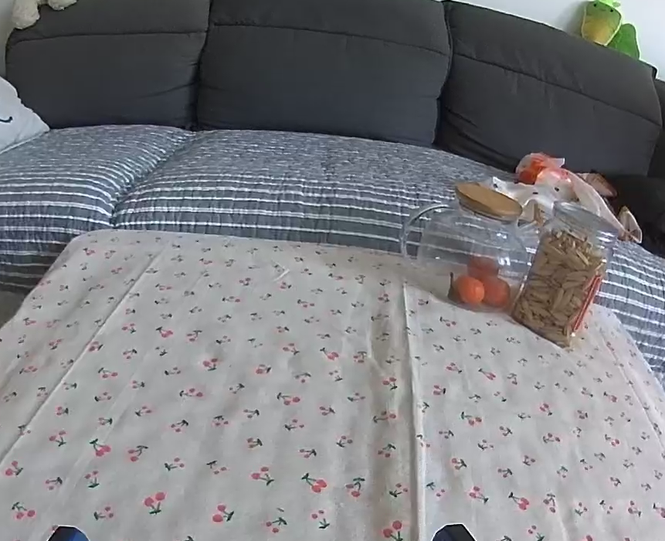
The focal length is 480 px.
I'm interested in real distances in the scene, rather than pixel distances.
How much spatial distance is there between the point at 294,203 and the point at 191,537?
498 millimetres

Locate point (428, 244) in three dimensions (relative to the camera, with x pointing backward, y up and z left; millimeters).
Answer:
(-572, 35, -115)

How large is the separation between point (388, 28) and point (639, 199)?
0.68 metres

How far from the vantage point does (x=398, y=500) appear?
0.29m

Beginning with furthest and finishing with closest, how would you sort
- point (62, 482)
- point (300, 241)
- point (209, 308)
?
point (300, 241)
point (209, 308)
point (62, 482)

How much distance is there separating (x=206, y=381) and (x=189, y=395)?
0.02 meters

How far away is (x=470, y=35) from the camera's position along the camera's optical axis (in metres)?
1.11

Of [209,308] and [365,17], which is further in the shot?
[365,17]

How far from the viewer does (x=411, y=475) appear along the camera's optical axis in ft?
1.02

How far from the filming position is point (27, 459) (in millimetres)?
270

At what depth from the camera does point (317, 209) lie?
0.67 m

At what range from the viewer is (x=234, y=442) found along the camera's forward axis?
0.32 metres

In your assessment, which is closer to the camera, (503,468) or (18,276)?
(503,468)

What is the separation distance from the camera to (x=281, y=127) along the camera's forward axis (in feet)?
3.56

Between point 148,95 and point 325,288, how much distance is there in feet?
2.70

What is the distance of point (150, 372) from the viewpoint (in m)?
0.38

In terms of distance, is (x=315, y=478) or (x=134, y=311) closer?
(x=315, y=478)

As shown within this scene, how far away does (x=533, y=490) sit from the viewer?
0.32 metres

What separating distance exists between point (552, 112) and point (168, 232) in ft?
3.12

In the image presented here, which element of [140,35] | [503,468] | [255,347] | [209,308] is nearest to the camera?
[503,468]

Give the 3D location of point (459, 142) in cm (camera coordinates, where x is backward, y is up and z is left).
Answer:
(-110.9, 32.2, -31.0)

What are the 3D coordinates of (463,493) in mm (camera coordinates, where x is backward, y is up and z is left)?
(-303, -151, -98)

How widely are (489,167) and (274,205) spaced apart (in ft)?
2.01
